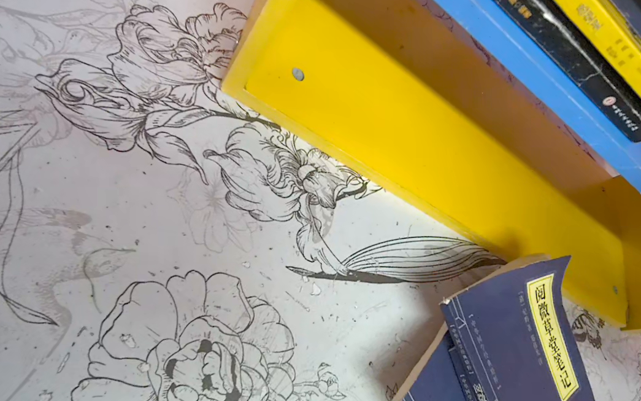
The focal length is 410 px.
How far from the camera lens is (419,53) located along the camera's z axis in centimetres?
39.1

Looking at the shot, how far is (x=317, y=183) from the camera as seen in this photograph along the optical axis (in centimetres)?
29.3

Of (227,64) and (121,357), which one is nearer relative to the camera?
(121,357)

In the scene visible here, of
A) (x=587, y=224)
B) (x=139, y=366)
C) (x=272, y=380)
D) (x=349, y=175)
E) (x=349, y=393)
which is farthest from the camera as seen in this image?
(x=587, y=224)

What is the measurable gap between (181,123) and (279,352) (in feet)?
0.456

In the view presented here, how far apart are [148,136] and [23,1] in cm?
8.6

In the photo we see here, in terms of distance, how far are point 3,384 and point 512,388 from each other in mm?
282

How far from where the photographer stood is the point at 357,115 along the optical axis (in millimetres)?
320

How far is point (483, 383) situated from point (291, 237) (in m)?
0.152

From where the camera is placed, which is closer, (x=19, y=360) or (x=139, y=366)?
(x=19, y=360)

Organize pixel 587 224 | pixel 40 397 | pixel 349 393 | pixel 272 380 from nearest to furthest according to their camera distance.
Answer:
pixel 40 397, pixel 272 380, pixel 349 393, pixel 587 224

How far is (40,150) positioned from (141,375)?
0.114 meters

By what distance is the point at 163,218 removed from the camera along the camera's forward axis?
0.762 ft

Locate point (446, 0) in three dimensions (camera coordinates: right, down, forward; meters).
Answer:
(0.058, -0.085, 0.192)

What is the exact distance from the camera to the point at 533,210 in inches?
16.10

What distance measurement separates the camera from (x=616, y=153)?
0.240 m

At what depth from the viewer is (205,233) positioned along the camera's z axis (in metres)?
0.241

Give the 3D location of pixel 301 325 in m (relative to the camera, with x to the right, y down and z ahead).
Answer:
(-0.011, 0.072, 0.251)

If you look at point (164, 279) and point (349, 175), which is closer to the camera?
point (164, 279)

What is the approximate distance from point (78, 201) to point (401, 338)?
0.693ft

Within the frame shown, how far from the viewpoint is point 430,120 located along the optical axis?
0.366 meters

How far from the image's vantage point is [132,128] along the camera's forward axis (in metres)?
0.241

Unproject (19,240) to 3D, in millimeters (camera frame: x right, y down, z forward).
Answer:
(-135, 18, 197)
